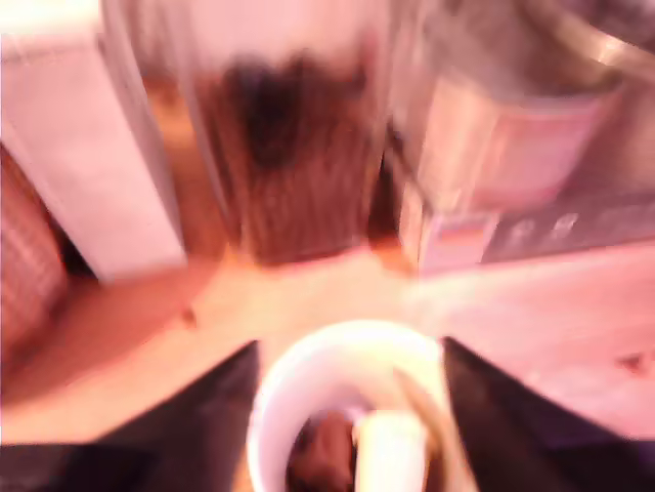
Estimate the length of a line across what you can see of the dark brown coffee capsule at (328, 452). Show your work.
Actual size ≈ 2.5 cm
Edge pixels: (292, 452), (352, 452)
Size in the image = 352 - 292 = 60 px
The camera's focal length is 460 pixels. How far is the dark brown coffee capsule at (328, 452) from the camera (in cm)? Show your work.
Distance = focal length · actual size / size in the image = 460 · 2.5 / 60 = 19.2 cm
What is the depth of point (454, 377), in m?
0.118
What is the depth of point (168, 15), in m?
0.166
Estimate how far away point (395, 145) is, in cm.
27.5
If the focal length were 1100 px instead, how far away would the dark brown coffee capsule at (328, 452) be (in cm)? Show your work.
Distance = focal length · actual size / size in the image = 1100 · 2.5 / 60 = 45.8 cm
